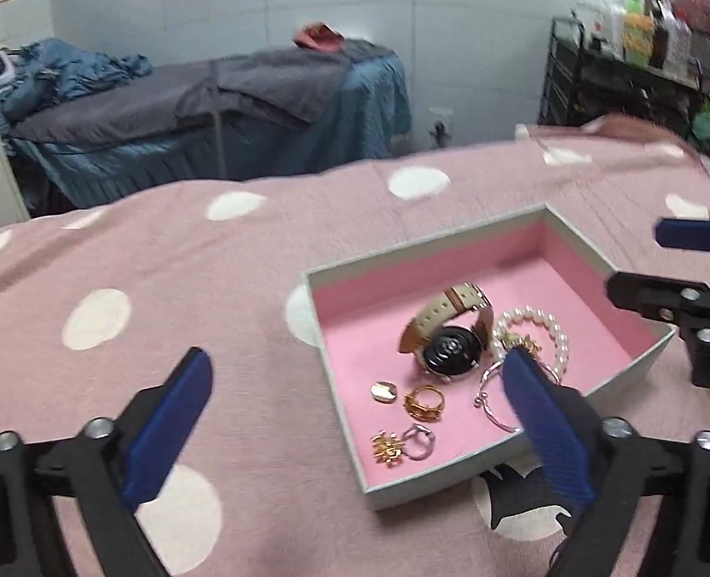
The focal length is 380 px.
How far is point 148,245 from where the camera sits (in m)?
0.33

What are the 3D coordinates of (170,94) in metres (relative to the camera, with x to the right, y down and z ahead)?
(-0.484, -0.489, 0.799)

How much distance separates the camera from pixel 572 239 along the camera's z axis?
244 millimetres

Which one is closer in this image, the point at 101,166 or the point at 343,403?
the point at 343,403

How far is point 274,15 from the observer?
1.16m

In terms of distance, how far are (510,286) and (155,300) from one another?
286 millimetres

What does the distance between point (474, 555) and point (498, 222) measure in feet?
0.72

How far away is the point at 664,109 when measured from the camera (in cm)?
58.5

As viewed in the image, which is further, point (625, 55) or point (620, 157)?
point (625, 55)

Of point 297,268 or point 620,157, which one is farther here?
point 620,157

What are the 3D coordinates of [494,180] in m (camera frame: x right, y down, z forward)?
(0.151, -0.114, 0.378)

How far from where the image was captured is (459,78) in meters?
1.14

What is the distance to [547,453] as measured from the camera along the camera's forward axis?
8.1 centimetres

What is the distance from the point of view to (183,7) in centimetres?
120.2

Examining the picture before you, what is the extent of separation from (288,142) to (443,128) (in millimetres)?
754

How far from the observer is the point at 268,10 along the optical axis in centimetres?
115.0

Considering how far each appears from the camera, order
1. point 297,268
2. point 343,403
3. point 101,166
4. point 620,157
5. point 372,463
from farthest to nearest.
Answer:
1. point 101,166
2. point 620,157
3. point 297,268
4. point 343,403
5. point 372,463

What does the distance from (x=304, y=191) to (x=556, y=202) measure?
0.872ft

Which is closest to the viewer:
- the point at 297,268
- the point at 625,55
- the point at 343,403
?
the point at 343,403

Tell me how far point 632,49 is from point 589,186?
592 millimetres

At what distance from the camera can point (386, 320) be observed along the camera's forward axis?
268mm

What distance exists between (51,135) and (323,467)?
4.842 ft

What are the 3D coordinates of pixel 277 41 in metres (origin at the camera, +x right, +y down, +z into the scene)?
(-0.311, -0.962, 1.233)
